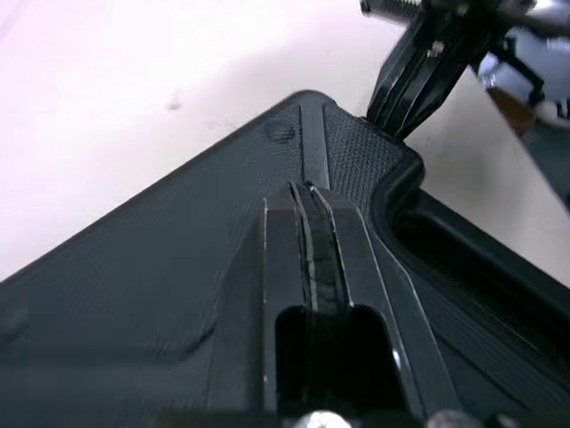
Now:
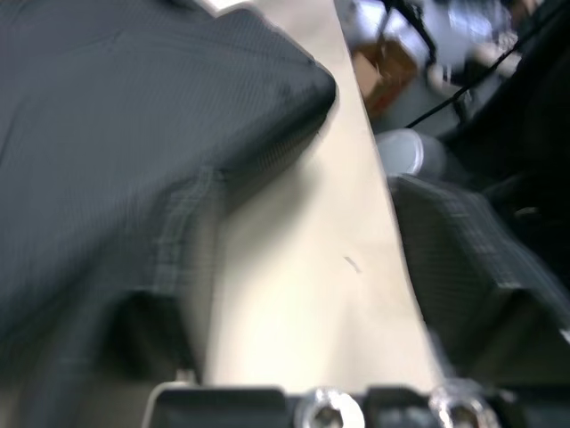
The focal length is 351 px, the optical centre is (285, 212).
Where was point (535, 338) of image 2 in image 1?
on the gripper
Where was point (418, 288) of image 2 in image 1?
on the gripper
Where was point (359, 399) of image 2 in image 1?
on the gripper
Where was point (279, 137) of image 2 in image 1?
moved
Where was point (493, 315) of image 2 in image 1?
on the gripper
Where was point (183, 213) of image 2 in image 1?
moved
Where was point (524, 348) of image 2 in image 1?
on the gripper
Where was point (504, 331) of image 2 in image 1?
on the gripper
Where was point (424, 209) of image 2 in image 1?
on the gripper
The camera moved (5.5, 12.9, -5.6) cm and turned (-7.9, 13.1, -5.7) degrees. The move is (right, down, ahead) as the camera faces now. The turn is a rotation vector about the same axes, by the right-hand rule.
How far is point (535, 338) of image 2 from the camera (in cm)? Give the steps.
In image 1: it moves with the camera, so can't triangulate
Depth ≈ 5.8 cm
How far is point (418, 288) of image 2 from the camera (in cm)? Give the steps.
In image 1: it moves with the camera, so can't triangulate
Depth ≈ 8.3 cm
